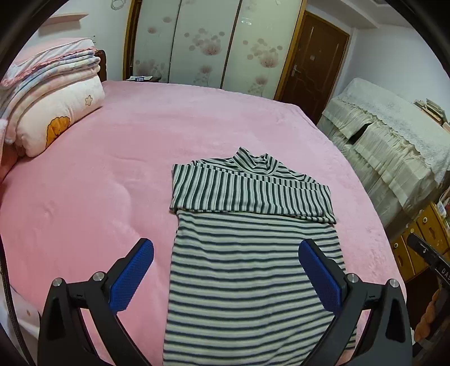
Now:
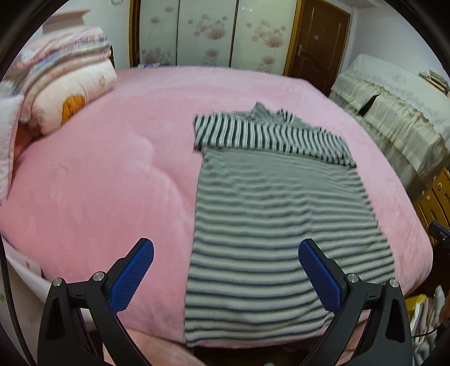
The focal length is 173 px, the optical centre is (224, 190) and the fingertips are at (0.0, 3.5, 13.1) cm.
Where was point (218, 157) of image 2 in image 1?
[193, 223]
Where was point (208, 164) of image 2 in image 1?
[182, 232]
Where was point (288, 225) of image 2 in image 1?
[254, 298]
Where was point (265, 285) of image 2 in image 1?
[231, 343]
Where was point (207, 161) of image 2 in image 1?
[182, 229]
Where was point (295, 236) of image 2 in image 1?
[260, 308]
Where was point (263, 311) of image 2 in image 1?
[231, 360]
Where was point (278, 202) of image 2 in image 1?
[247, 274]
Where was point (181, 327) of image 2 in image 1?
out of view
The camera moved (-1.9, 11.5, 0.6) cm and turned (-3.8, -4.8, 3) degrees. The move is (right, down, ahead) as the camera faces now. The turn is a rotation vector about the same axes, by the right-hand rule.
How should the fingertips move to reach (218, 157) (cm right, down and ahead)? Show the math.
Match in image 1: (193, 223)
Lens distortion: small
With the camera's turn undone = (193, 223) rotated by (3.8, 4.8, -3) degrees = (209, 212)
Disparity in y = 212 - 157 = 55 px
Pixels from centre = 212 - 190 = 22 px
Depth = (focal length * move down - pixels from centre * move ahead) / disparity = (173 * 11.5 - 22 * 0.6) / 55 = (1989.5 - 13.2) / 55 = 1976.3 / 55 = 35.9 cm
Right of the camera = (x - centre x) * depth / focal length = (218 - 224) * 35.9 / 173 = -1.2 cm
Down from the camera = (y - centre y) * depth / focal length = (157 - 190) * 35.9 / 173 = -6.8 cm
Offset = (right, down, depth) - fingertips = (-1.2, -6.8, 35.9) - (0.0, 3.5, 13.1) = (-1.2, -10.3, 22.8) cm
Would closing now pinch that exact spot? no
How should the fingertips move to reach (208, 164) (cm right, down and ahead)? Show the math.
Match in image 1: (182, 232)
Lens distortion: small
With the camera's turn undone = (182, 232) rotated by (3.8, 4.8, -3) degrees = (199, 221)
Disparity in y = 221 - 164 = 57 px
Pixels from centre = 221 - 190 = 31 px
Depth = (focal length * move down - pixels from centre * move ahead) / disparity = (173 * 11.5 - 31 * 0.6) / 57 = (1989.5 - 18.6) / 57 = 1970.9 / 57 = 34.6 cm
Right of the camera = (x - centre x) * depth / focal length = (208 - 224) * 34.6 / 173 = -3.2 cm
Down from the camera = (y - centre y) * depth / focal length = (164 - 190) * 34.6 / 173 = -5.2 cm
Offset = (right, down, depth) - fingertips = (-3.2, -5.2, 34.6) - (0.0, 3.5, 13.1) = (-3.2, -8.7, 21.5) cm
Would closing now pinch that exact spot? no
